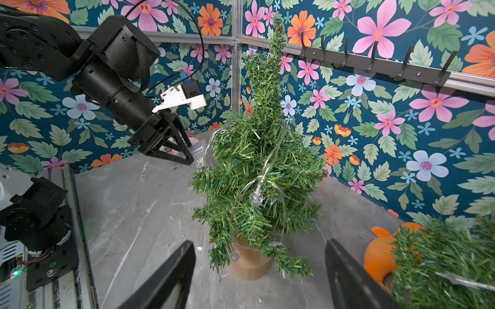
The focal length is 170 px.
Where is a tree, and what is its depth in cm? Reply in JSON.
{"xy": [262, 179], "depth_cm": 21.6}
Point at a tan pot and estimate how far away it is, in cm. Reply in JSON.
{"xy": [250, 267], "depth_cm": 36.7}
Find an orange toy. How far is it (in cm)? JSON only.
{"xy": [380, 265], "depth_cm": 39.2}
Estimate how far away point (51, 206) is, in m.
0.361
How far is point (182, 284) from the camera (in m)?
0.087
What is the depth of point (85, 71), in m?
0.249
